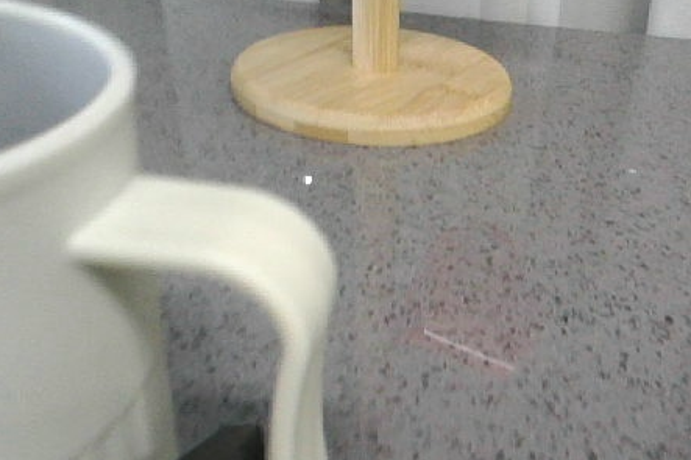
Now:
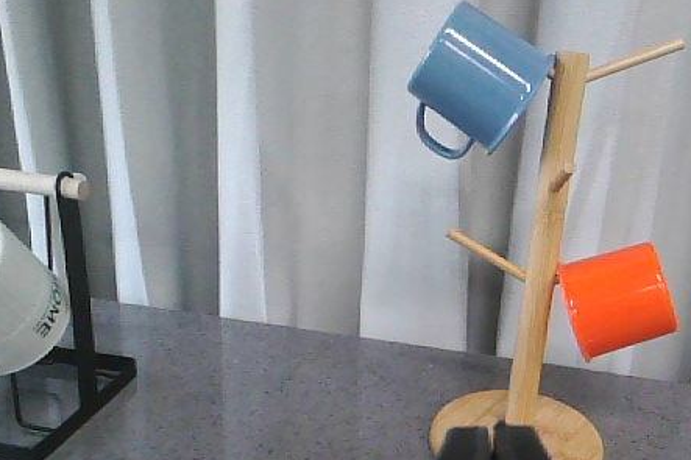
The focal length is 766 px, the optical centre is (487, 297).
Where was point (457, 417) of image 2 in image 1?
[277, 51]
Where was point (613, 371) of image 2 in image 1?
[533, 23]
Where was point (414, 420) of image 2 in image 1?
[212, 63]
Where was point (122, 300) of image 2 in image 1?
out of view
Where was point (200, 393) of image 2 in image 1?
out of view
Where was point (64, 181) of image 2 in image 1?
out of view
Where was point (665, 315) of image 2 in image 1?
out of view
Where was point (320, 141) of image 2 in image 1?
out of view
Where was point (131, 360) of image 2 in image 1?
out of view
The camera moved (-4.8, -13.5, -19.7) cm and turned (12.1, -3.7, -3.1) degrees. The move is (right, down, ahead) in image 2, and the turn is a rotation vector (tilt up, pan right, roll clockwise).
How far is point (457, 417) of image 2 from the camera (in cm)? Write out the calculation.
In image 1: (277, 51)
Lens distortion: small
With the camera's turn undone = (277, 51) rotated by (-12.1, 3.7, 3.1) degrees = (346, 214)
Parallax in y = 214 − 417 = -203 px
Pixels from centre = 214 − 297 = -83 px
Depth = (focal length × move down − pixels from centre × move ahead) / parallax = (766 × (-13.5) − (-83) × (-19.7)) / (-203) = (-10341 − 1635.1) / (-203) = -11976.1 / (-203) = 59.0 cm
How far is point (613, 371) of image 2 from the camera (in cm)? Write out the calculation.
In image 1: (533, 23)
Lens distortion: small
With the camera's turn undone = (533, 23) rotated by (-12.1, 3.7, 3.1) degrees = (589, 198)
Parallax in y = 198 − 371 = -173 px
Pixels from centre = 198 − 297 = -99 px
Depth = (focal length × move down − pixels from centre × move ahead) / parallax = (766 × (-13.5) − (-99) × (-19.7)) / (-173) = (-10341 − 1950.3) / (-173) = -12291.3 / (-173) = 71.0 cm
